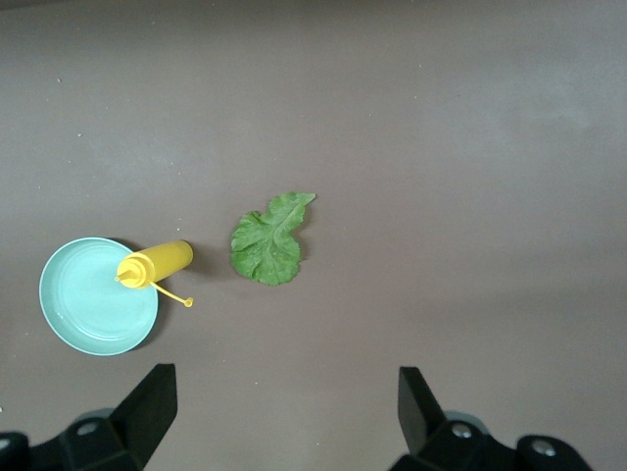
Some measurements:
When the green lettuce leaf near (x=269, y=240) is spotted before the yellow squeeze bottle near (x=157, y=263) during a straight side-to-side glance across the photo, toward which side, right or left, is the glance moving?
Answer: left
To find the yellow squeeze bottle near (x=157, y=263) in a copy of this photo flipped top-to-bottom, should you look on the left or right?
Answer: left
